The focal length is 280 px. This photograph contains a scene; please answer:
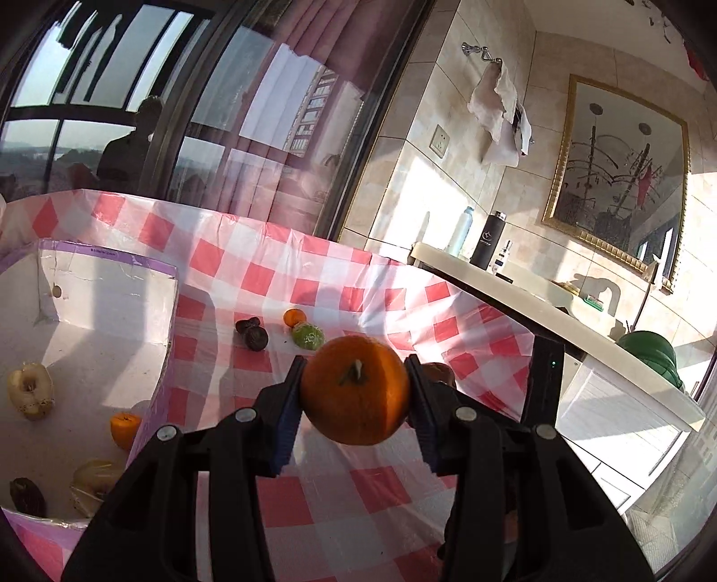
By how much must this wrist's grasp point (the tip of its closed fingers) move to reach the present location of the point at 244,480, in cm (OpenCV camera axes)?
(-2.6, 0.8, -8.1)

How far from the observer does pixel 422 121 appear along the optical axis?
674mm

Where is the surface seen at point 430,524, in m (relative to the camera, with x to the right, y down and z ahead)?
(0.076, 0.237, 0.203)

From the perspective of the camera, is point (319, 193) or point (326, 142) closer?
point (326, 142)

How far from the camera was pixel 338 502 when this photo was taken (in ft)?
0.689

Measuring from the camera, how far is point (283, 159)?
0.719 m

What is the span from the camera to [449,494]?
0.250 m

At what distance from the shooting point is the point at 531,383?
0.165 meters

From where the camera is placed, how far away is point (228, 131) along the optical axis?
0.543 m

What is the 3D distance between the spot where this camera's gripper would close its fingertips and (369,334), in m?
0.485

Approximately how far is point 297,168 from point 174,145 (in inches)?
16.11

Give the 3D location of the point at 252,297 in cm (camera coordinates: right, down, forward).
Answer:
(-20.5, 0.5, 51.5)

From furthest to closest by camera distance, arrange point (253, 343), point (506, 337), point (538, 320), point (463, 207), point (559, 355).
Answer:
1. point (463, 207)
2. point (538, 320)
3. point (506, 337)
4. point (253, 343)
5. point (559, 355)

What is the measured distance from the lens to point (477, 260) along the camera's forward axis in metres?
0.842

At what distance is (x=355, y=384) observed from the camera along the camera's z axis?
0.294 feet

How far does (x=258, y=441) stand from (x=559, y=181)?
147.6cm

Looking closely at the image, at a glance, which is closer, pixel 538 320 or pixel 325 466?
pixel 325 466

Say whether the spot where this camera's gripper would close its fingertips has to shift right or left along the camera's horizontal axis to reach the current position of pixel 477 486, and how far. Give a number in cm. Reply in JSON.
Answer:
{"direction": "right", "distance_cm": 2.7}

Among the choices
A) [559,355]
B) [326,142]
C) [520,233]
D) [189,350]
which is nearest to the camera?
[559,355]

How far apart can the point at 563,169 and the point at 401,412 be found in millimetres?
1461

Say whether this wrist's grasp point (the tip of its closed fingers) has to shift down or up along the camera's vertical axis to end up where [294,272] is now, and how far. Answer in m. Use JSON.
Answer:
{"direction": "up", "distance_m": 0.079}

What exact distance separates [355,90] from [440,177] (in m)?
0.405

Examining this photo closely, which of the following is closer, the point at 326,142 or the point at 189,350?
the point at 189,350

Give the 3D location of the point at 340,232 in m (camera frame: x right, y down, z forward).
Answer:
(-0.050, -0.186, 0.807)

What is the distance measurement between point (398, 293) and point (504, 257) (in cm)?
67.4

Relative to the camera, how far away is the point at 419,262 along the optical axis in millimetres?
905

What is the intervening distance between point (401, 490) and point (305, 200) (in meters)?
0.789
